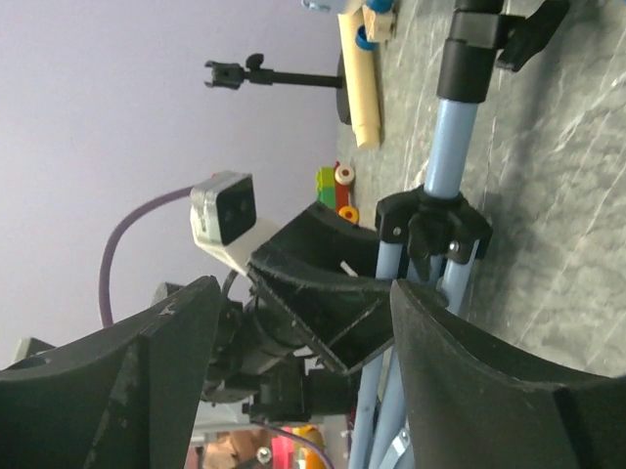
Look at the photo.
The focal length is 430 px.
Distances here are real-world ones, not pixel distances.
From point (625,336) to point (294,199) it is 66.5 cm.
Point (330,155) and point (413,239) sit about 58.3 cm from each other.
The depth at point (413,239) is 21.9 cm.
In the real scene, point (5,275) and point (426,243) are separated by 82.0 cm, point to point.
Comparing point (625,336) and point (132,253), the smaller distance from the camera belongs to point (625,336).
